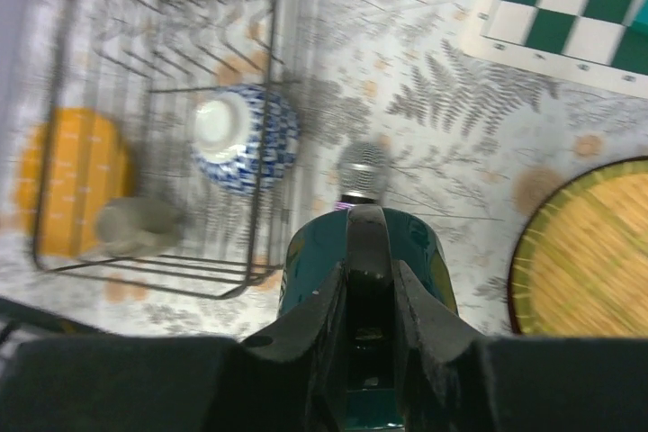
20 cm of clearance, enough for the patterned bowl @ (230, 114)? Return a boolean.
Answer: True
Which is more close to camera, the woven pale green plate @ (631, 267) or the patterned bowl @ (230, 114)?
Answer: The woven pale green plate.
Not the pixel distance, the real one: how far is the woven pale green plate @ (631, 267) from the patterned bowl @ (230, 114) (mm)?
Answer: 350 mm.
